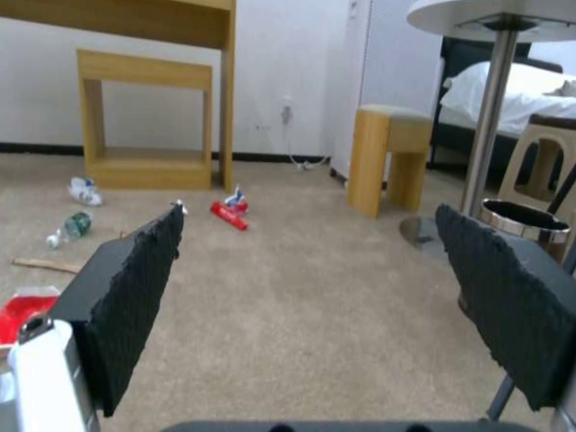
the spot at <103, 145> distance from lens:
170 cm
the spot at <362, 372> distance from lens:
70 cm
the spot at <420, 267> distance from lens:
117 cm
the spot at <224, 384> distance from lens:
63 cm
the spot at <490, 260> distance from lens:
10 cm
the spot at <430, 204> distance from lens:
189 cm
